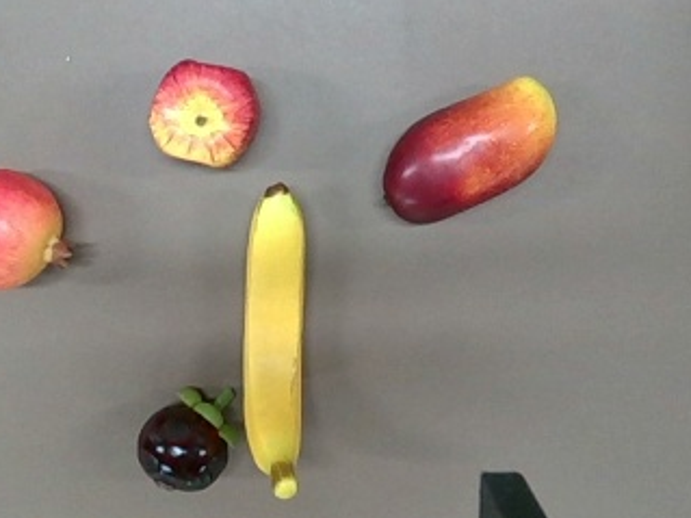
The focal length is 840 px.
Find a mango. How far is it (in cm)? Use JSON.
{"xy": [468, 150], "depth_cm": 50.7}
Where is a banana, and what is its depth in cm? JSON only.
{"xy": [276, 332], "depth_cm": 54.3}
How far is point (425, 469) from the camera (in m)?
0.596
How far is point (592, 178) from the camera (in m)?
0.563
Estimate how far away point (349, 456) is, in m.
0.597
